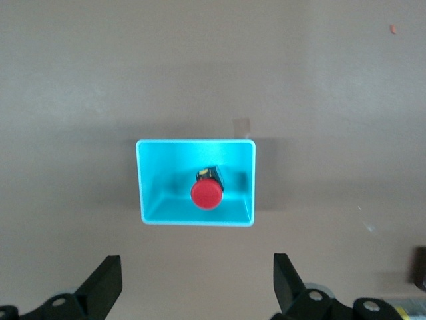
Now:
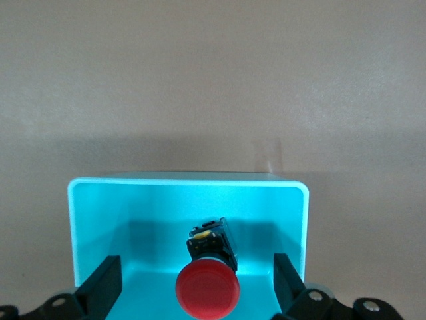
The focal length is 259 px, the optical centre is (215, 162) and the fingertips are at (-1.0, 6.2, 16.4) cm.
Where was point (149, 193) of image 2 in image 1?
[172, 150]
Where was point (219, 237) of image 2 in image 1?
[213, 172]
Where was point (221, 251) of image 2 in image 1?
[213, 177]
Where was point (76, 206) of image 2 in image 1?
[140, 156]
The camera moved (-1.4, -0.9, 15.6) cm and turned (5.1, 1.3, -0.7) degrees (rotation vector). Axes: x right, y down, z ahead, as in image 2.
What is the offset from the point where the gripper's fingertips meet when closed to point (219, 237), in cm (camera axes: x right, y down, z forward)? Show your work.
Match in image 1: (213, 172)
Lens distortion: small
Without the rotation = (213, 172) rotated by (-5.1, -1.3, 0.7) degrees = (207, 195)
Shift in y = 195 - 237 = -42 px
Pixels from centre = 195 - 162 = 33 px
Depth = (focal length × move down - pixels from centre × move ahead) / shift = (259 × (-0.9) - 33 × 15.6) / (-42) = (-233.1 - 514.8) / (-42) = -747.9 / (-42) = 17.8 cm
Right of the camera = (x - centre x) × depth / focal length = (219 - 215) × 17.8 / 259 = 0.3 cm
Down from the camera = (y - centre y) × depth / focal length = (237 - 162) × 17.8 / 259 = 5.2 cm
From the fingertips = (right, down, depth) - fingertips = (0.3, 5.2, 17.8) - (-1.0, 6.2, 16.4) = (1.3, -1.0, 1.4) cm
Between the fingers? maybe
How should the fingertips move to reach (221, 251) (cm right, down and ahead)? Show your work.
Match in image 1: (213, 177)
Lens distortion: small
Without the rotation = (213, 177) rotated by (-5.1, -1.3, 0.7) degrees = (207, 200)
Shift in y = 200 - 251 = -51 px
Pixels from centre = 200 - 162 = 38 px
Depth = (focal length × move down - pixels from centre × move ahead) / shift = (259 × (-0.9) - 38 × 15.6) / (-51) = (-233.1 - 592.8) / (-51) = -825.9 / (-51) = 16.2 cm
Right of the camera = (x - centre x) × depth / focal length = (221 - 215) × 16.2 / 259 = 0.4 cm
Down from the camera = (y - centre y) × depth / focal length = (251 - 162) × 16.2 / 259 = 5.6 cm
From the fingertips = (right, down, depth) - fingertips = (0.4, 5.6, 16.2) - (-1.0, 6.2, 16.4) = (1.4, -0.6, -0.2) cm
Between the fingers? yes
